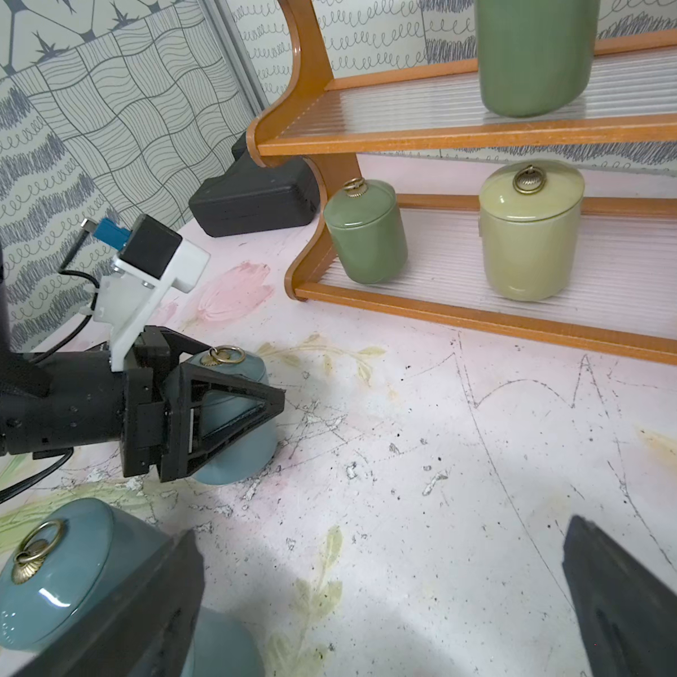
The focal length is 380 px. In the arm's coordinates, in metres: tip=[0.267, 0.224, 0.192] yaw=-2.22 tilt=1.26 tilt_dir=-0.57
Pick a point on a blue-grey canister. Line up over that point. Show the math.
Blue-grey canister: at (237, 451)
Spot straight below the gripper: (454, 656)
Gap right in the picture: about -0.147 m
Gap up in the picture: about 0.112 m
Picture right, in the arm's axes = (cos(yaw), sin(yaw)) = (cos(-2.22), sin(-2.22)) = (-0.605, -0.797)
Picture up, in the arm's axes = (-sin(yaw), cos(yaw)) = (0.797, -0.605)
Move = gap right * picture right + gap up * picture up = -0.147 * (-0.605, -0.797) + 0.112 * (0.797, -0.605) = (0.178, 0.049) m
Target = tip + move = (0.267, 0.224) + (0.178, 0.049) = (0.445, 0.273) m
Length of the move = sqrt(0.178^2 + 0.049^2) = 0.185 m
Lined up before moving (within 0.02 m)? 0.185 >= 0.02, so no
